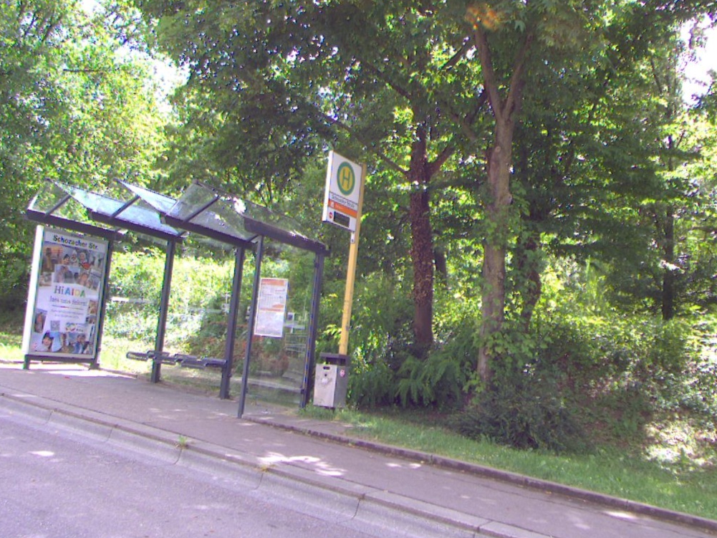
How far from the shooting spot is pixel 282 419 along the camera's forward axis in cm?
886

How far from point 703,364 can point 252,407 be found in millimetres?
7825

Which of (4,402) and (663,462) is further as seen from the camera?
(663,462)

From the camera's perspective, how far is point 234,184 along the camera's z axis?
37554 mm

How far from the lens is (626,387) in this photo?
39.9 feet

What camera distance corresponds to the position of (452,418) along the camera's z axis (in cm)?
976

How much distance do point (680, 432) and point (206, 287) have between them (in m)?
13.2

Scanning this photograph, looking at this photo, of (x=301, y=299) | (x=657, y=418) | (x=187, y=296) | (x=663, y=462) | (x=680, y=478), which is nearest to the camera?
(x=680, y=478)

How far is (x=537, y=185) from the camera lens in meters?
12.7

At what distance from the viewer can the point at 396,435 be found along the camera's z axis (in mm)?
8372

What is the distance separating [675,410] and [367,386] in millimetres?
5067

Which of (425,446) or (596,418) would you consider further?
(596,418)

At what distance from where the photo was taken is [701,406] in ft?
37.1

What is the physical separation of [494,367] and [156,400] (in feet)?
15.2

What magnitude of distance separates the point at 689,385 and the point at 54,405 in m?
9.99

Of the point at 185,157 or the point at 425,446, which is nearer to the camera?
the point at 425,446

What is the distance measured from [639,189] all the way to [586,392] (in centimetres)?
352

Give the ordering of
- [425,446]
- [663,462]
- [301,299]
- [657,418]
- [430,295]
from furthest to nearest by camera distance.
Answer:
[301,299], [430,295], [657,418], [663,462], [425,446]

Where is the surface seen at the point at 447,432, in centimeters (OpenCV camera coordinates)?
(129, 228, 1009)

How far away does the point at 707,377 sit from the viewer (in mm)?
12195

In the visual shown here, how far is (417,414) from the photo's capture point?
11.9m

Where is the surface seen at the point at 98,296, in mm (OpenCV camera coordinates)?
(-4472, 461, 12291)

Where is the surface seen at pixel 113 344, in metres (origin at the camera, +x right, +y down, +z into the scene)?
(-5.88, 1.78, 17.06)
